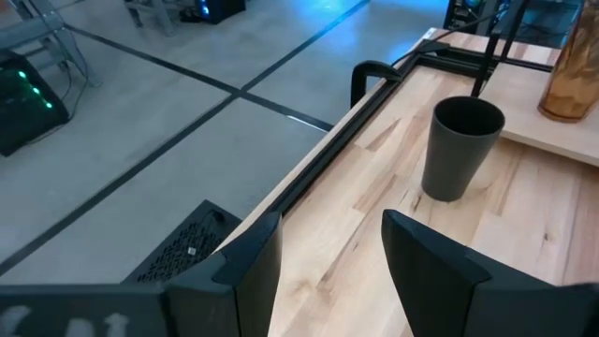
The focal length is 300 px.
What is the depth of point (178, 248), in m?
0.732
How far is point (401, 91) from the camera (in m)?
0.618
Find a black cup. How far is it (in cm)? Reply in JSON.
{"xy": [469, 120], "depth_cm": 39.1}
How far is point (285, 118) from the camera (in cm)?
198.0
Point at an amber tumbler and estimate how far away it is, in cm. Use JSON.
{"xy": [571, 96], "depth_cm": 43.4}
